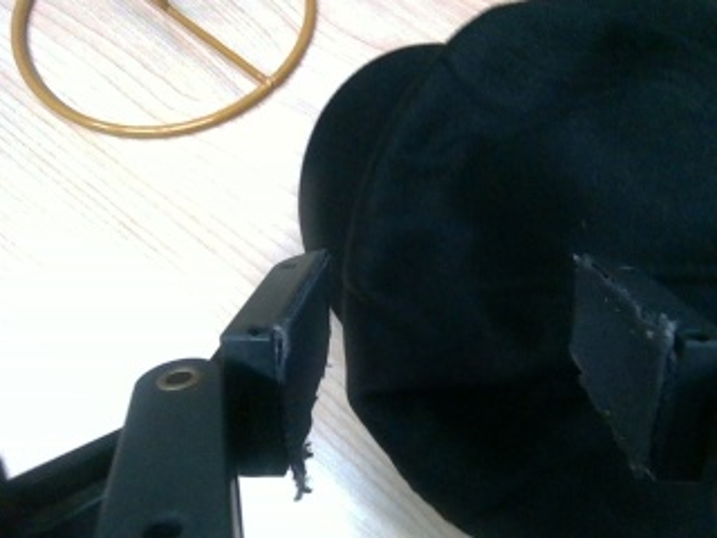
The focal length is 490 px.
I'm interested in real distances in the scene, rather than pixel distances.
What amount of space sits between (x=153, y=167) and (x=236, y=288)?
0.078m

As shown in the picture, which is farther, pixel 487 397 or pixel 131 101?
pixel 131 101

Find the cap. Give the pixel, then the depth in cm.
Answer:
(624, 169), 14.9 cm

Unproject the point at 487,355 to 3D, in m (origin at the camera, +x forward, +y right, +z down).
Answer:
(0.141, 0.038, 0.025)

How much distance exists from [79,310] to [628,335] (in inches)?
8.82

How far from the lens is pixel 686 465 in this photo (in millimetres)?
69

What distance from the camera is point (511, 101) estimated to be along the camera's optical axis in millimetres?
161

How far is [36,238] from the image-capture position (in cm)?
23.8

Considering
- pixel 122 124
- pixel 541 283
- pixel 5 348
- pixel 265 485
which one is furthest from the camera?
pixel 122 124

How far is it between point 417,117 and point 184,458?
13.7 cm

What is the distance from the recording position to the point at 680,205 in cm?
14.3

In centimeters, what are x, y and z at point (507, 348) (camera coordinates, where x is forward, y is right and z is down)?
(14.0, 4.4, 2.4)

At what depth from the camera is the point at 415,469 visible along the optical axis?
0.148m

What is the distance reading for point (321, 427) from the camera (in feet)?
0.666

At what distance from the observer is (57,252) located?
9.25 inches

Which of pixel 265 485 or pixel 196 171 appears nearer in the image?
pixel 265 485

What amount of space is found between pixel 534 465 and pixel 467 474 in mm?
22

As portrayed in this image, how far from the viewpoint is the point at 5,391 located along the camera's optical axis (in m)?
0.216
